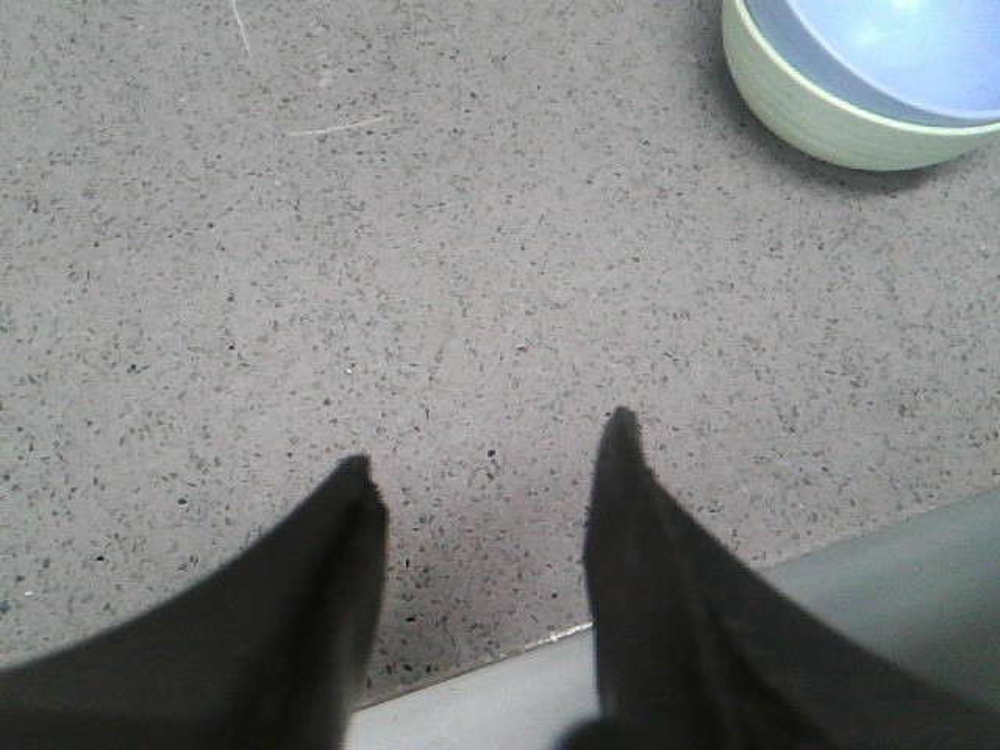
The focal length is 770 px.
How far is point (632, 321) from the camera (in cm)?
29.2
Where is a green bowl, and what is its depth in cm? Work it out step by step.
Position in the image: (841, 133)
Edge pixels: (725, 52), (948, 159)
Span in pixels = √((948 - 725)² + (159 - 52)²) = 247 px
Physical span ≈ 9.3 cm
Depth = focal length × physical span / span in pixels = 770 × 9.3 / 247 = 29.0 cm
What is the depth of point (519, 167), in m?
0.317
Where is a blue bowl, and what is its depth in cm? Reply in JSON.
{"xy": [914, 61], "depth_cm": 35.0}
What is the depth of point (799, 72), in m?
0.282
